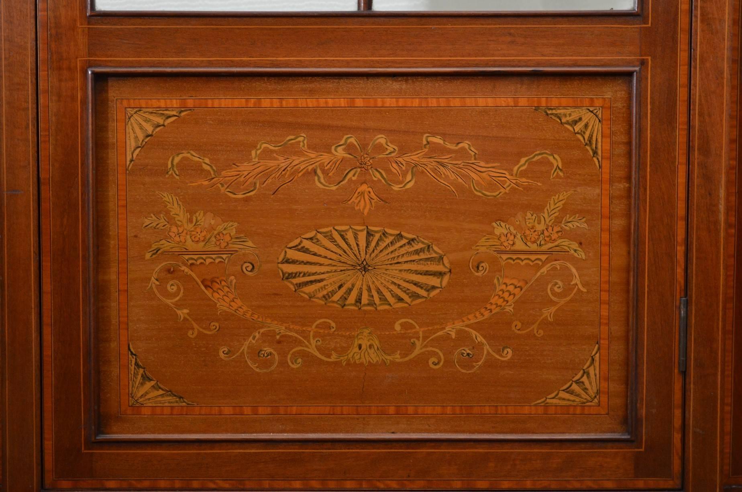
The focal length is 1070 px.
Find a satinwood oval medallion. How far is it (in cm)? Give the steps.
Pixel: (364, 267)
Endpoints: (278, 263), (450, 270)
Span in pixels = sqrt((450 - 278)^2 + (270 - 263)^2) = 172 px
True span ≈ 15.0 cm
Depth = focal length * true span / span in pixels = 1070 * 15.0 / 172 = 93.3 cm
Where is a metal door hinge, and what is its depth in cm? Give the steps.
Pixel: (683, 335)
Endpoints: (681, 372), (683, 297)
Span in pixels = sqrt((683 - 681)^2 + (372 - 297)^2) = 75 px
True span ≈ 6.4 cm
Depth = focal length * true span / span in pixels = 1070 * 6.4 / 75 = 91.3 cm
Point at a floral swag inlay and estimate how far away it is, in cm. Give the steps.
Pixel: (365, 167)
Endpoints: (169, 167), (561, 167)
Span in pixels = 561 - 169 = 392 px
True span ≈ 33.9 cm
Depth = focal length * true span / span in pixels = 1070 * 33.9 / 392 = 92.5 cm
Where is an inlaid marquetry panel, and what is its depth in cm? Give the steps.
Pixel: (363, 255)
Endpoints: (100, 255), (627, 255)
Span in pixels = 627 - 100 = 527 px
True span ≈ 45.7 cm
Depth = focal length * true span / span in pixels = 1070 * 45.7 / 527 = 92.8 cm
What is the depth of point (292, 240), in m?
0.927
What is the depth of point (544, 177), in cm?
92.5
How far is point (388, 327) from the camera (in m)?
0.932
